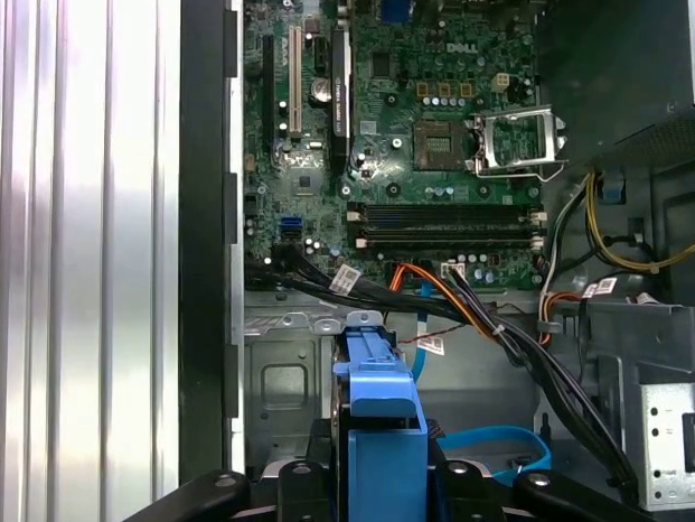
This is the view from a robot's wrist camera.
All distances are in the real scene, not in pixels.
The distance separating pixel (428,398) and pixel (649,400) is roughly 7.1 inches.
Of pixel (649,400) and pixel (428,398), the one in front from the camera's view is pixel (649,400).
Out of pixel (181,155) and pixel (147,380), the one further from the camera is pixel (147,380).
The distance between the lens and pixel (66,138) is 14.2 inches.
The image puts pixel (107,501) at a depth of 13.4 inches.
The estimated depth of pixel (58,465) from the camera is 13.4 inches.
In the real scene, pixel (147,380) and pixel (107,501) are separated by 3.9 inches, point to point.
